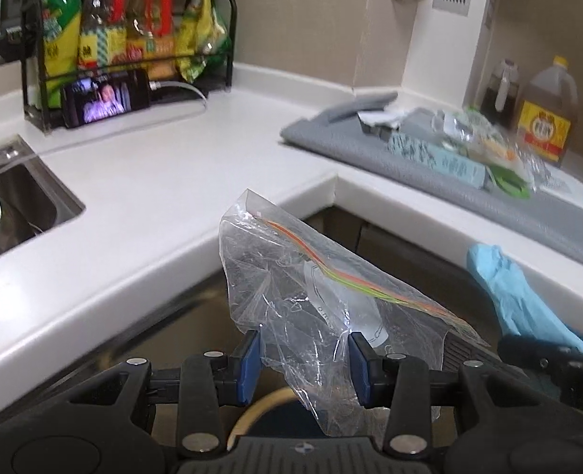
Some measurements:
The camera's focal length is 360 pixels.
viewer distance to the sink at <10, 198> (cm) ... 31
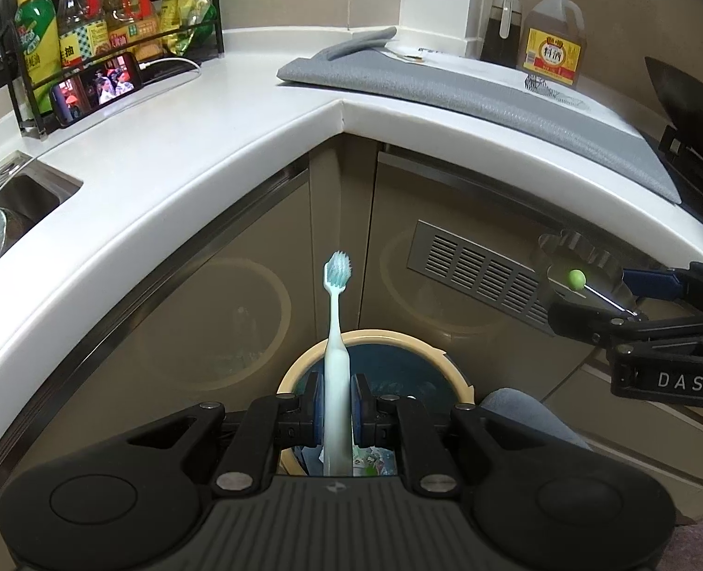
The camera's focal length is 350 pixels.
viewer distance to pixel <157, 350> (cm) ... 25
